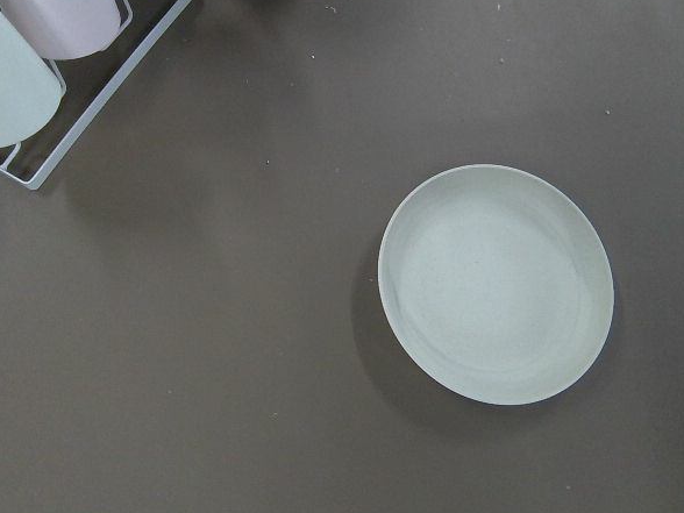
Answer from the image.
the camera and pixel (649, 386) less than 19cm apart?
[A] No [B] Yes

[A] No

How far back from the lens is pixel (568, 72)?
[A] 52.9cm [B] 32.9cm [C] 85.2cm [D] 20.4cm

[A] 52.9cm

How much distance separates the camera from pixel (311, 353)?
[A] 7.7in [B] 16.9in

[B] 16.9in

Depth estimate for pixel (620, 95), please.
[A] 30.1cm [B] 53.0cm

[B] 53.0cm

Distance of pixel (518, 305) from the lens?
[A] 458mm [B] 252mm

[A] 458mm

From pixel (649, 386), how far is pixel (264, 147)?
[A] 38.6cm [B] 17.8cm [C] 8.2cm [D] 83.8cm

[A] 38.6cm

